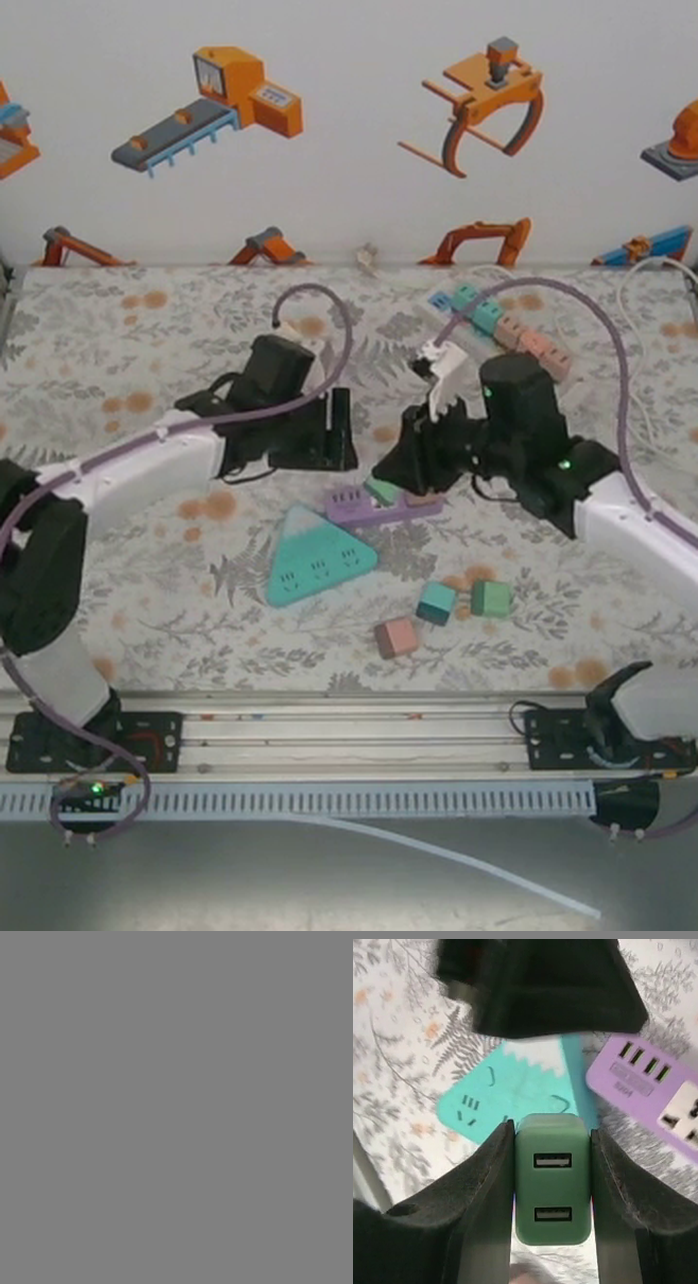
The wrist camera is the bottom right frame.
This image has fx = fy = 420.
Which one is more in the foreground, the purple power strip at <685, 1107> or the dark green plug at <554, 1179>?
The dark green plug

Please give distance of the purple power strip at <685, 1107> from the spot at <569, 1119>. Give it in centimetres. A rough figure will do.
14 centimetres

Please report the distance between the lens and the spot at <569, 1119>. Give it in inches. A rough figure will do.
6 inches

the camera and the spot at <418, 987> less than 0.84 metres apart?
Yes

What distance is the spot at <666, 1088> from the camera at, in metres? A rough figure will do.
0.27 metres

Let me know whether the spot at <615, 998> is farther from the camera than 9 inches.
No

